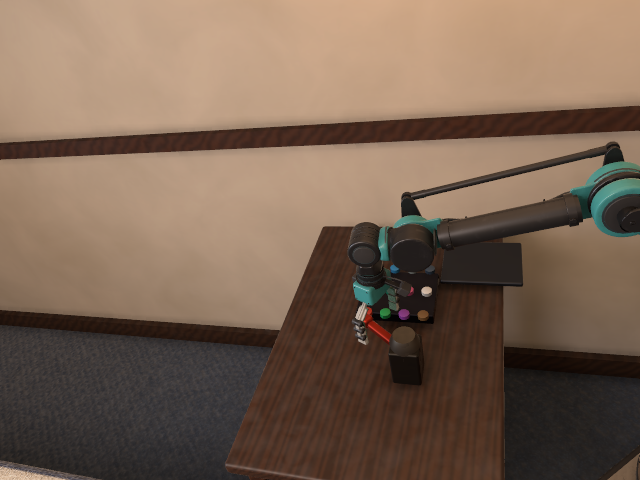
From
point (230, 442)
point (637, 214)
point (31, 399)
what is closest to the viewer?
point (637, 214)

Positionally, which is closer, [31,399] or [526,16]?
[526,16]

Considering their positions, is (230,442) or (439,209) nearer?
(439,209)

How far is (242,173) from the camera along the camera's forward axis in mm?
1865

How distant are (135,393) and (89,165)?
102.6 centimetres

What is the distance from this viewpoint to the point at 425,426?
117.1cm

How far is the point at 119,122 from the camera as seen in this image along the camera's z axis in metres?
1.863

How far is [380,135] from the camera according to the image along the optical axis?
1605 mm

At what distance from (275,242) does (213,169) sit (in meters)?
0.366

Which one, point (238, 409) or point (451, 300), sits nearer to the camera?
point (451, 300)

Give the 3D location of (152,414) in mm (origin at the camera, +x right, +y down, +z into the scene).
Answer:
(-712, 742, 2246)

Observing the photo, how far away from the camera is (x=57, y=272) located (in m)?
2.531

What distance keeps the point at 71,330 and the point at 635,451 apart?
255.4 centimetres

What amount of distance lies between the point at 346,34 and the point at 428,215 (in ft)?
2.123

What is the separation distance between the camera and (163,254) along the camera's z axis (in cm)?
224.9

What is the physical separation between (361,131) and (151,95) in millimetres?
718

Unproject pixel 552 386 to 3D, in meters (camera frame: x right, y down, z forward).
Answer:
(0.879, 0.554, 1.997)

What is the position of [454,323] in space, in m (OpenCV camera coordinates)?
(0.354, 0.220, 1.389)

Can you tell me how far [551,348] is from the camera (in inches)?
79.32

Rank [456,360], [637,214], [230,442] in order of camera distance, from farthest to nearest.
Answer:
[230,442], [456,360], [637,214]

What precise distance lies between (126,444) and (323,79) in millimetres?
1640

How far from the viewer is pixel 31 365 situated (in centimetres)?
262.6

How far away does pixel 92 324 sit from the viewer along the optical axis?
105.77 inches
